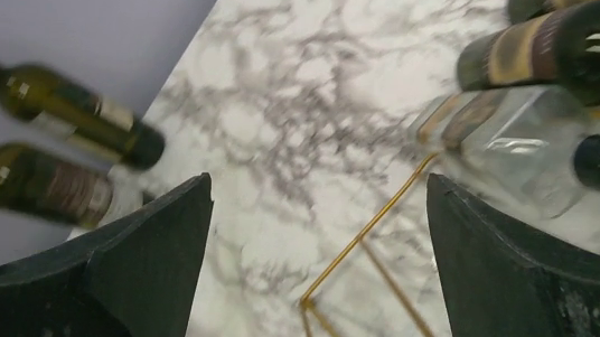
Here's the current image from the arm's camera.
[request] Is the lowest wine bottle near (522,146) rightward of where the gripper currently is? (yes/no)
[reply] yes
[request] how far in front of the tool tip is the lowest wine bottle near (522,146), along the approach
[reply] approximately 71 mm
